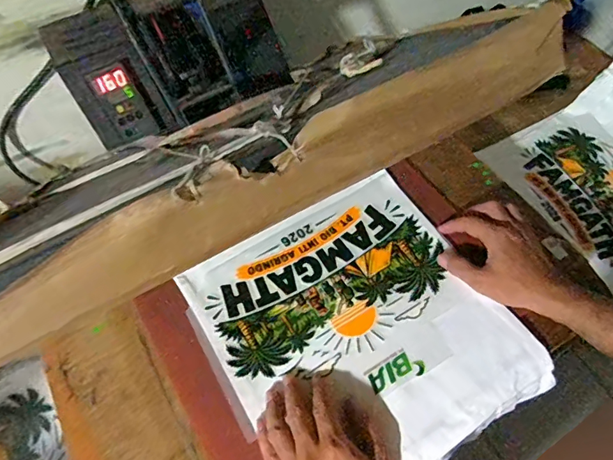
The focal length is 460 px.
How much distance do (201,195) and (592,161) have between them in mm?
759

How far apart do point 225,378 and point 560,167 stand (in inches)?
25.41

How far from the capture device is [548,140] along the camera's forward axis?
2.606ft

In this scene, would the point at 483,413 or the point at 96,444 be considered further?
the point at 96,444

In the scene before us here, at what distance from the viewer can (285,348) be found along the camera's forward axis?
20.10 inches

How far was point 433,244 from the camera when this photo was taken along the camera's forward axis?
545 millimetres

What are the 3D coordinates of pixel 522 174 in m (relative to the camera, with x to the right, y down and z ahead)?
(0.377, -0.096, 0.768)

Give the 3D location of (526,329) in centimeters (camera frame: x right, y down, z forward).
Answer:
(23.8, 10.9, 46.7)

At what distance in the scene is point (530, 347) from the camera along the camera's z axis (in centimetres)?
46.1

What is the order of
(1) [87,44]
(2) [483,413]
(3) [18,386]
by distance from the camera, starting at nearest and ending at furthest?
(2) [483,413] < (1) [87,44] < (3) [18,386]

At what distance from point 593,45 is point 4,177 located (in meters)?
1.132

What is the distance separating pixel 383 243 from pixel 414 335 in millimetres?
125

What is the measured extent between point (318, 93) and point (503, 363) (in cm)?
33.9

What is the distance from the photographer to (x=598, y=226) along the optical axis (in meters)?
0.694

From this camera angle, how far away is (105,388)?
1.755ft

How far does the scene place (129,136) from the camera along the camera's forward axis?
2.064 feet

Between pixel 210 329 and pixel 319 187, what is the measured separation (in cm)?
31.9

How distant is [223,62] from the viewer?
0.626m

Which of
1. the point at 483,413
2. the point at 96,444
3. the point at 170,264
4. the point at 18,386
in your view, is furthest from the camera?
the point at 18,386

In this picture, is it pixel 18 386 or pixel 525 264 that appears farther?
pixel 18 386

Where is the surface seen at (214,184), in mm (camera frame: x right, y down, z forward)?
(-45, -22, 249)

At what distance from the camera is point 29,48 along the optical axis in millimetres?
683

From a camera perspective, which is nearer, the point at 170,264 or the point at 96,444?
the point at 170,264
